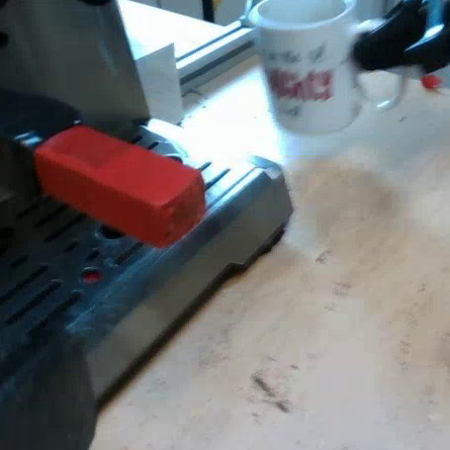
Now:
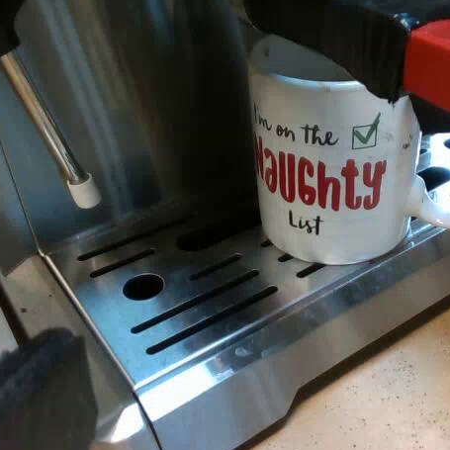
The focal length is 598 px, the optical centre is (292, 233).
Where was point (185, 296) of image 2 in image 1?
out of view
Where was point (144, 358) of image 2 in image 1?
out of view
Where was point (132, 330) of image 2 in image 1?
out of view
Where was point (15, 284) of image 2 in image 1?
out of view
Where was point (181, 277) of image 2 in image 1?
out of view
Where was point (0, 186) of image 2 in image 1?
out of view
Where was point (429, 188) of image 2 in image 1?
hidden
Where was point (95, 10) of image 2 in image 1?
out of view
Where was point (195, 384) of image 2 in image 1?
out of view
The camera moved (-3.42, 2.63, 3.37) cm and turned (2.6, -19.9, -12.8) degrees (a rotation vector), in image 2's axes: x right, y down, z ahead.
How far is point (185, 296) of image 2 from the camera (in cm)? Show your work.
In image 1: out of view, so can't triangulate
Depth ≈ 27.4 cm
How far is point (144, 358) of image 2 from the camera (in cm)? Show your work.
In image 1: out of view, so can't triangulate
Depth ≈ 24.5 cm
